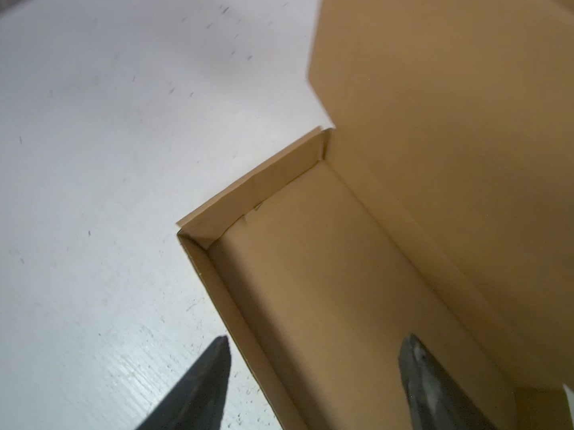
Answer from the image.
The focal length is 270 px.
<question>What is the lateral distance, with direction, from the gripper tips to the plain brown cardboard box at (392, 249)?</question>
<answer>80 mm right</answer>
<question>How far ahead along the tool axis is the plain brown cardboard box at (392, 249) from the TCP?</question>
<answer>164 mm</answer>
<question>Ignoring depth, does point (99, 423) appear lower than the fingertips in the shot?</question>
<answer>yes</answer>
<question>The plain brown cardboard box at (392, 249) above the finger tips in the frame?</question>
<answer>yes</answer>
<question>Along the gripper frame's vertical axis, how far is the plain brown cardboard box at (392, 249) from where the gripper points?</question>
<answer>86 mm down</answer>
